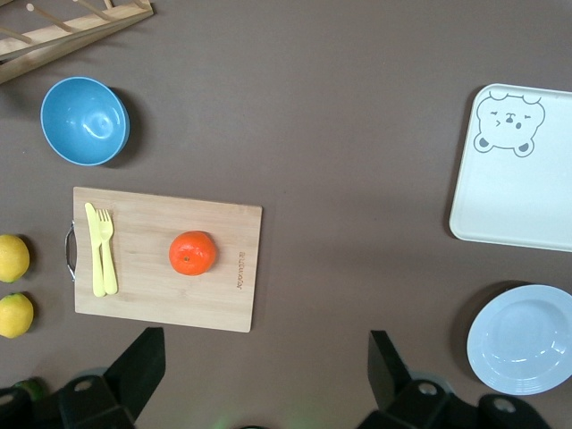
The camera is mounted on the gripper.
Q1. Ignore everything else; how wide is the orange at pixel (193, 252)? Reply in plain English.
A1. I'd say 76 millimetres.

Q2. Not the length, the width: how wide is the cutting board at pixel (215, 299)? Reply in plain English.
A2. Best guess: 325 millimetres.

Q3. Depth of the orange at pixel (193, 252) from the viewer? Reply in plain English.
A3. Looks like 560 millimetres.

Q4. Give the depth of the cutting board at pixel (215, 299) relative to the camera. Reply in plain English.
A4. About 635 millimetres.

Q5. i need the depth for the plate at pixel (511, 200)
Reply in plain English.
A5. Roughly 602 millimetres.

